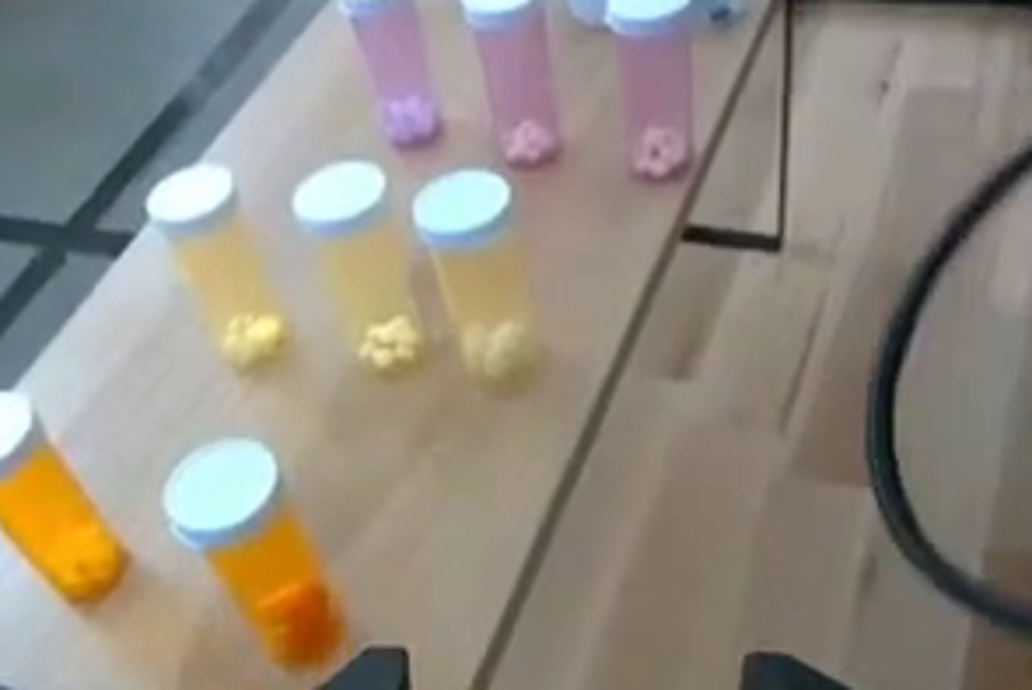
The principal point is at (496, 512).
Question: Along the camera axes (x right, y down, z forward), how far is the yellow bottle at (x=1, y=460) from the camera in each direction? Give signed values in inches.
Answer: (-4.6, -0.5, 10.6)

